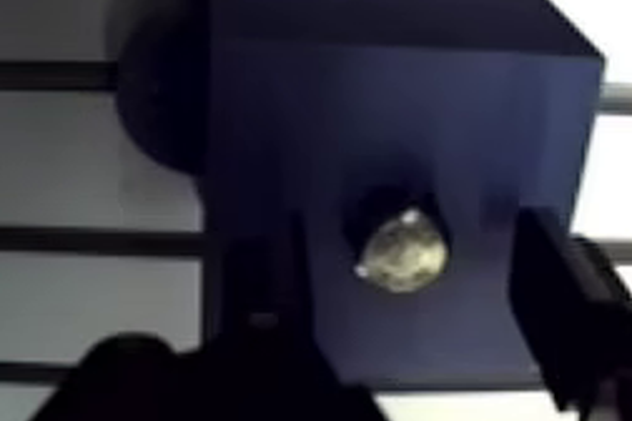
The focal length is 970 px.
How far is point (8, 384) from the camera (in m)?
0.29
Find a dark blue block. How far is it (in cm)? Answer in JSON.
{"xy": [405, 76], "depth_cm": 17.1}
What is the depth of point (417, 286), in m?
0.18
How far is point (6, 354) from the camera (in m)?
0.29
